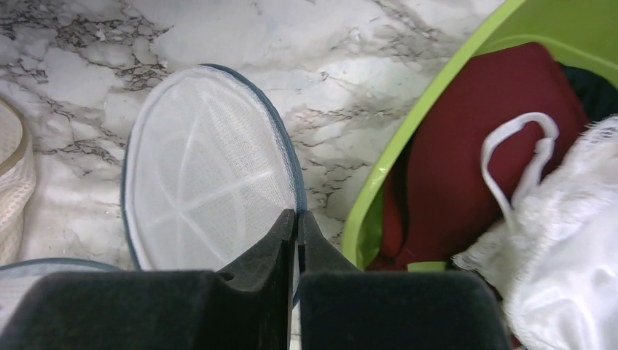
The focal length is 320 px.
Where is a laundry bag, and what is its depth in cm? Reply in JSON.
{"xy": [18, 178], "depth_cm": 23.2}
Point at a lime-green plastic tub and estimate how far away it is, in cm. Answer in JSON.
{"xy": [571, 25], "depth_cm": 22.9}
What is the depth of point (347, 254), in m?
0.188
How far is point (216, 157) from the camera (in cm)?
17.4
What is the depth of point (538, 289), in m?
0.184
